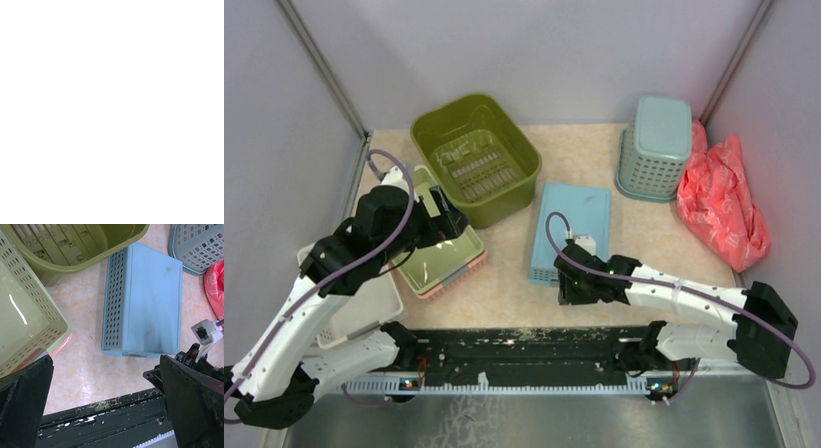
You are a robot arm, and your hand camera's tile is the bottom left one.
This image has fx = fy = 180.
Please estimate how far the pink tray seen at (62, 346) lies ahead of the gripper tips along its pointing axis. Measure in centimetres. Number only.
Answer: 12.6
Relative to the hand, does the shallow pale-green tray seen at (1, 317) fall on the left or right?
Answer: left
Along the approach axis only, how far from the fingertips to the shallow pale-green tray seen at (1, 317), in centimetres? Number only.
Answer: 16.9
